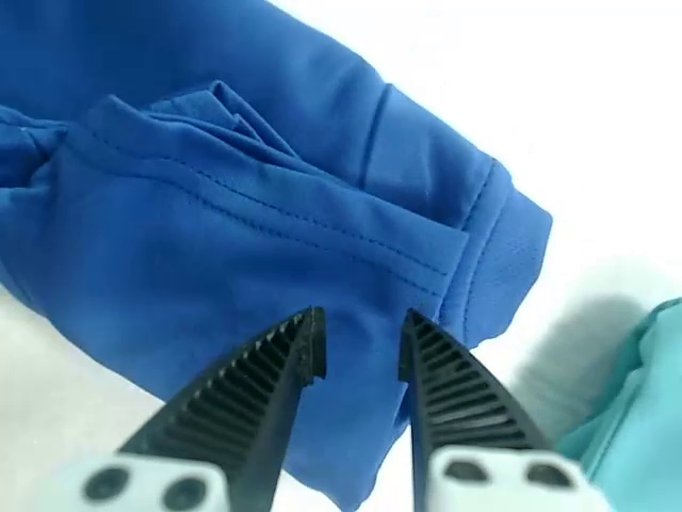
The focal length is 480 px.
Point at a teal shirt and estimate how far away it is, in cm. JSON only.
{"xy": [638, 417], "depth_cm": 14.2}
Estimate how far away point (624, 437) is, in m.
0.142
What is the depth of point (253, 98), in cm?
14.0
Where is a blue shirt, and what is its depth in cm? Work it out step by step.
Location: (214, 236)
Opposite edges: (124, 376), (330, 38)
Size in the image = √((330 − 124)² + (376 − 38)²) = 396 px
True size ≈ 11.6 cm
Depth = focal length × true size ÷ size in the image = 480 × 11.6 ÷ 396 = 14.1 cm
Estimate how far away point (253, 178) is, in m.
0.130
